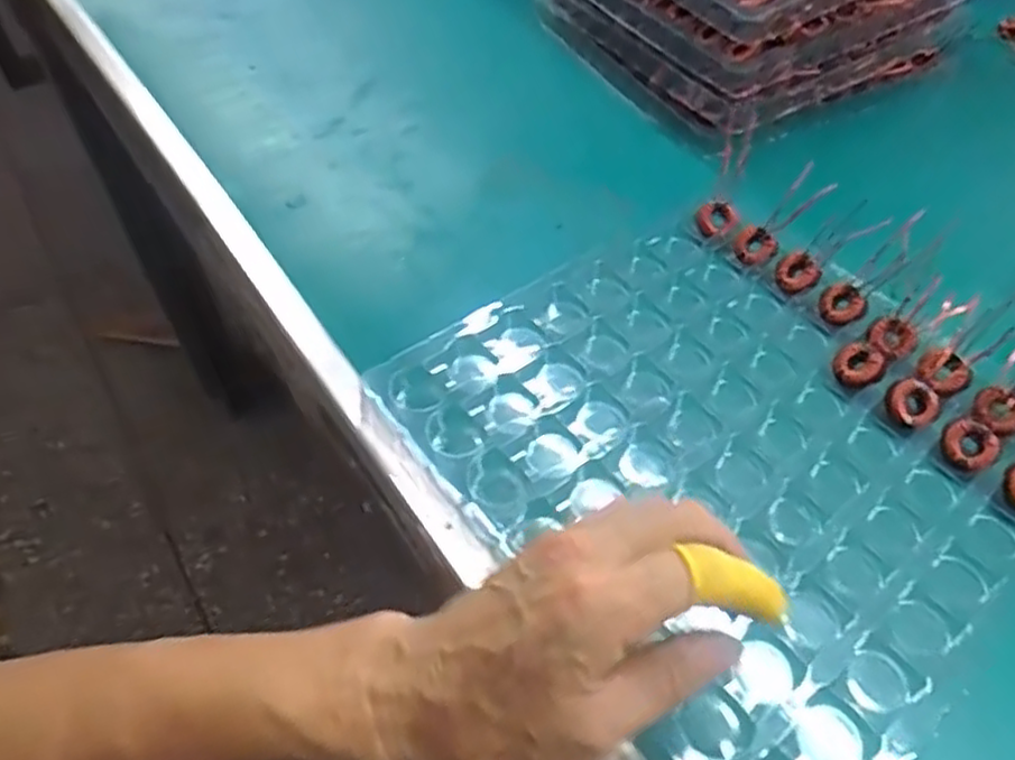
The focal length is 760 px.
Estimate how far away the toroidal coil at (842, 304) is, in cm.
46.2
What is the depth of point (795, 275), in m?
0.471
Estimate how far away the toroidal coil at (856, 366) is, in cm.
42.6
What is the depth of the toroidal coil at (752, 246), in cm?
49.3
